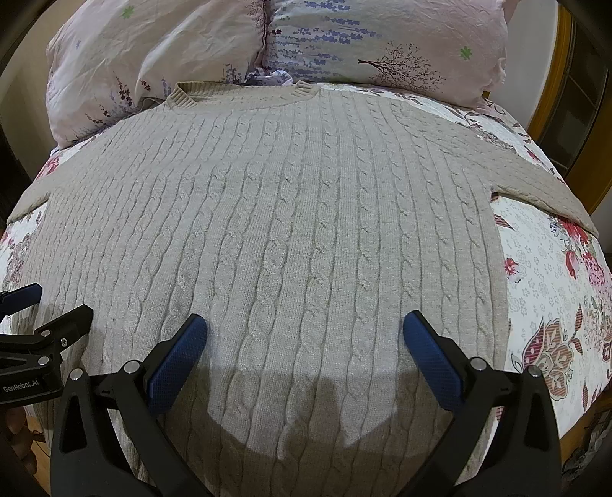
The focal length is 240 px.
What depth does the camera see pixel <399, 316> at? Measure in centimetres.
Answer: Its depth is about 11.2 centimetres.
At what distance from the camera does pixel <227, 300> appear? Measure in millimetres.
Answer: Depth: 117 millimetres.
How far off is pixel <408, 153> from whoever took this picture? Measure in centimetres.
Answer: 18.2 centimetres or so.
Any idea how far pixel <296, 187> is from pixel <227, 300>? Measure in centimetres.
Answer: I'd say 8.7 centimetres.
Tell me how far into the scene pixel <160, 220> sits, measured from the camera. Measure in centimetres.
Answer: 14.5 centimetres or so.
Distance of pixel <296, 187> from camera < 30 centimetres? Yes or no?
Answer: Yes.
